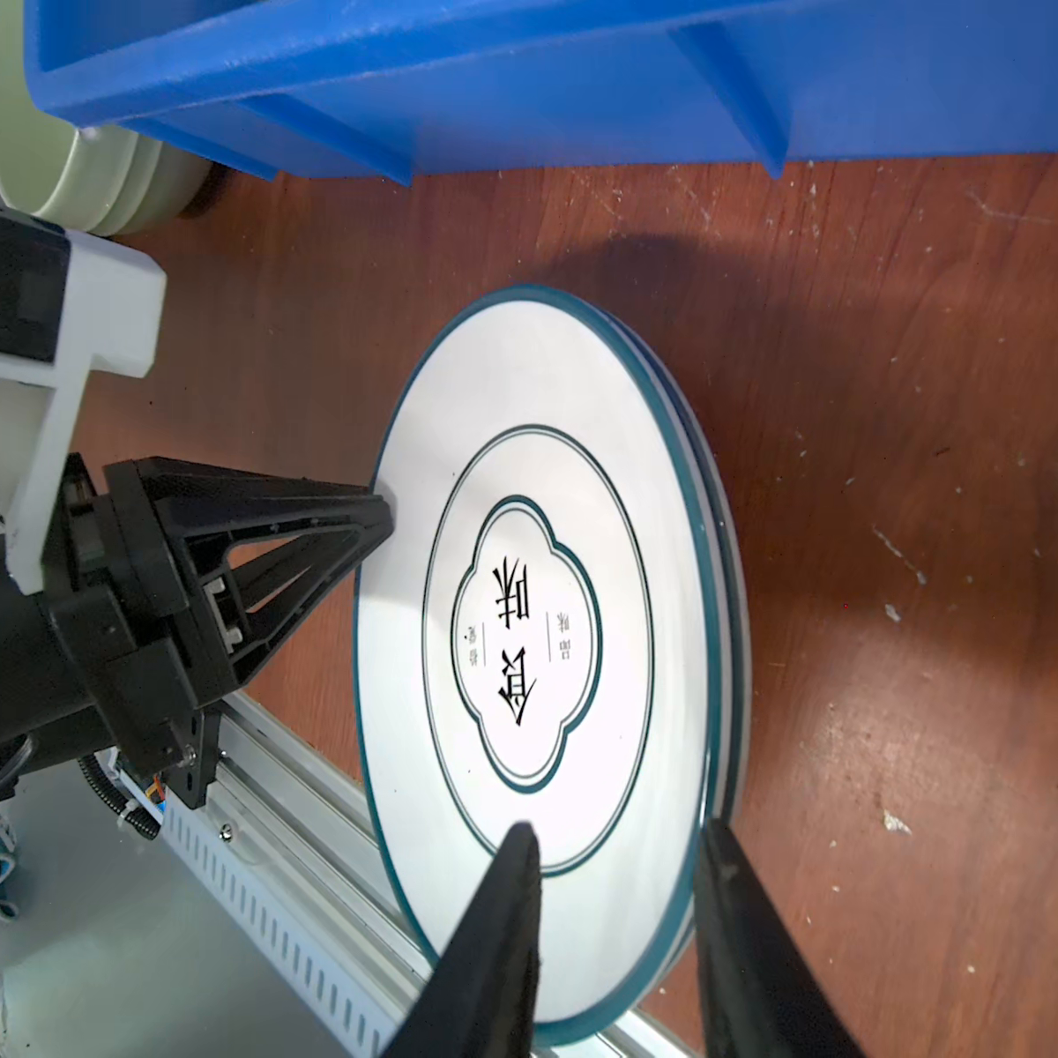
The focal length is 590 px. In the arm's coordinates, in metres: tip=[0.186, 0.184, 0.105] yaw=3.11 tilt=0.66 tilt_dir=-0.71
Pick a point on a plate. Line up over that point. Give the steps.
Plate: at (554, 663)
Spot straight below the gripper: (697, 760)
Error right in the picture ≈ -0.059 m
Error up in the picture ≈ 0.002 m
Picture right, in the arm's axes = (cos(yaw), sin(yaw)) = (cos(3.11), sin(3.11)) = (-1.000, 0.032)
Picture up, in the arm's axes = (-sin(yaw), cos(yaw)) = (-0.032, -1.000)
Move = error right × picture right + error up × picture up = -0.059 × (-1.000, 0.032) + 0.002 × (-0.032, -1.000) = (0.059, -0.004) m
Goal = tip + move = (0.186, 0.184) + (0.059, -0.004) = (0.245, 0.180) m
Length of the move = √(0.059² + (-0.004)²) = 0.059 m
Already lined up (within 0.02 m)? 0.059 ≥ 0.02, so no
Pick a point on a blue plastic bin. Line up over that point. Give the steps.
Blue plastic bin: at (235, 75)
Spot straight below the gripper: (697, 760)
Error right in the picture ≈ -0.118 m
Error up in the picture ≈ 0.151 m
Picture right, in the arm's axes = (cos(yaw), sin(yaw)) = (cos(3.11), sin(3.11)) = (-1.000, 0.032)
Picture up, in the arm's axes = (-sin(yaw), cos(yaw)) = (-0.032, -1.000)
Move = error right × picture right + error up × picture up = -0.118 × (-1.000, 0.032) + 0.151 × (-0.032, -1.000) = (0.113, -0.155) m
Goal = tip + move = (0.186, 0.184) + (0.113, -0.155) = (0.299, 0.029) m
Length of the move = √(0.113² + (-0.155)²) = 0.192 m
Already lined up (within 0.02 m)? 0.192 ≥ 0.02, so no
